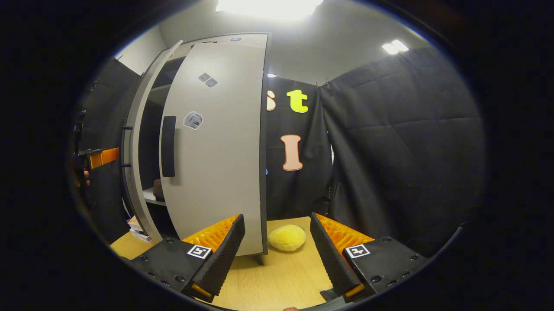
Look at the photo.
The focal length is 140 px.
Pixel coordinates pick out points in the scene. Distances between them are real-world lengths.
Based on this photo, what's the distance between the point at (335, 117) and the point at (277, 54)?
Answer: About 1.048m
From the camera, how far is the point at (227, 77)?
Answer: About 0.298m
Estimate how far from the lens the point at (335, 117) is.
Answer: About 1.054m
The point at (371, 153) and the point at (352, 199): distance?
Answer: About 0.394m
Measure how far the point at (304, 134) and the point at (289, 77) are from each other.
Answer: About 0.743m
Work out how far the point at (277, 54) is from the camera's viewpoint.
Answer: About 1.117m
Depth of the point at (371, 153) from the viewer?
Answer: About 0.715m
